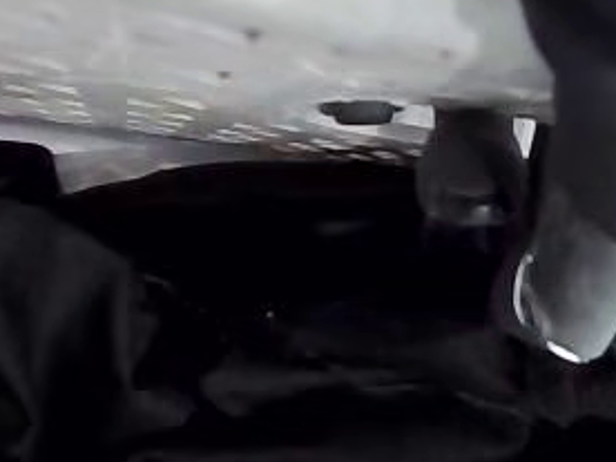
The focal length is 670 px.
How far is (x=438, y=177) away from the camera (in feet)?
0.37

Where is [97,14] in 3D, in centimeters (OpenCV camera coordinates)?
(-2.2, -2.4, 7.9)

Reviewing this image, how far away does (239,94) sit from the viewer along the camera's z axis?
0.12m

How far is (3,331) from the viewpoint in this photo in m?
0.13

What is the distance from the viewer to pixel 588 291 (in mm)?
86

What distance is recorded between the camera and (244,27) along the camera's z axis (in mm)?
76

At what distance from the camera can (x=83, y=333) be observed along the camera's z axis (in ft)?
0.44

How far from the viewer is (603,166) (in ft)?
0.21

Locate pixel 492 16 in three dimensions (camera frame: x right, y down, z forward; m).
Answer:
(0.019, -0.023, 0.069)

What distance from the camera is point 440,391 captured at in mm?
121

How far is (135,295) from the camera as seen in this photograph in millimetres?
142

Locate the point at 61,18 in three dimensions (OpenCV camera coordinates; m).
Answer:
(-0.027, -0.025, 0.084)

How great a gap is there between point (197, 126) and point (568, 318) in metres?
0.11
